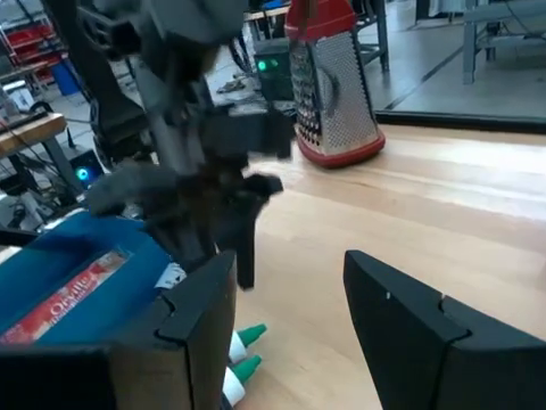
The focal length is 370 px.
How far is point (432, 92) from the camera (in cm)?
294.8
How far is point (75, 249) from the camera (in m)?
0.502
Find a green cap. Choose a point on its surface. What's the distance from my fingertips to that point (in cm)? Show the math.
Where the fingertips would meet: at (295, 265), depth ≈ 10.9 cm
Green cap: at (245, 369), depth ≈ 29.0 cm
Forward = object depth − fingertip depth = 29.0 − 10.9 = 18.1 cm
Right of the fingertips ≈ -2.2 cm
Down from the fingertips ≈ 11.3 cm
Distance = √(forward² + right² + down²) = √(18.1² + (-2.2)² + 11.3²) = 21.5 cm
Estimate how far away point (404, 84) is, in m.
3.258
